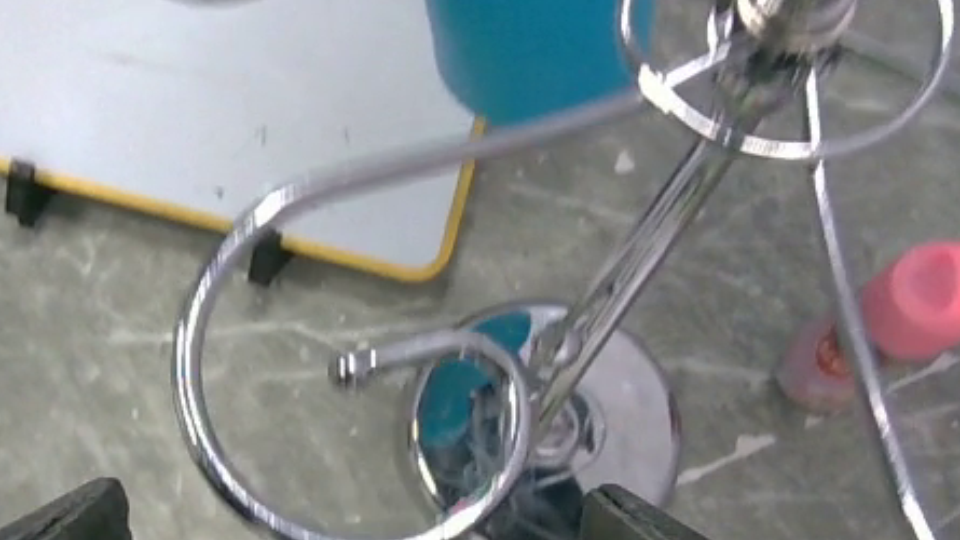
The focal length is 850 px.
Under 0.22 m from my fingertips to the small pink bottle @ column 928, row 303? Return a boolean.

false

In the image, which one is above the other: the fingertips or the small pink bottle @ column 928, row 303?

the small pink bottle @ column 928, row 303

